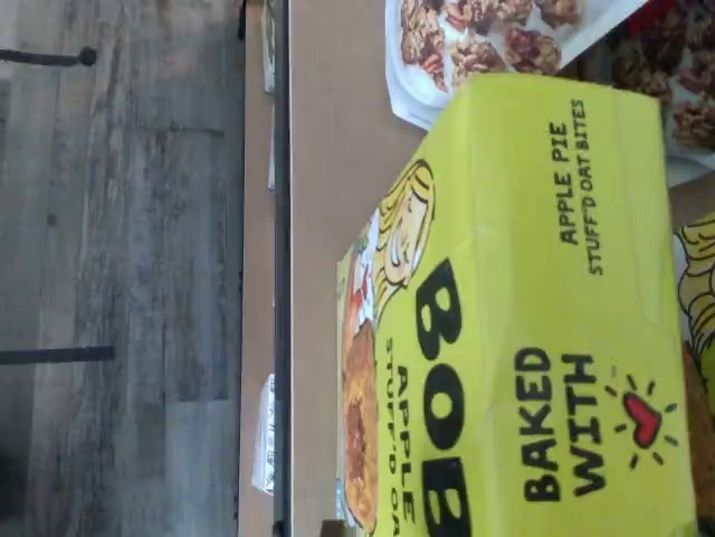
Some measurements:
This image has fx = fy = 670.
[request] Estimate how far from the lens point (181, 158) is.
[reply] 1.060 meters, roughly.
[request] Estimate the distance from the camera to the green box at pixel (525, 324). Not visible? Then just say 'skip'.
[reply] Looks like 0.121 meters.
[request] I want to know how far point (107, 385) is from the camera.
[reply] Roughly 0.946 meters from the viewpoint.
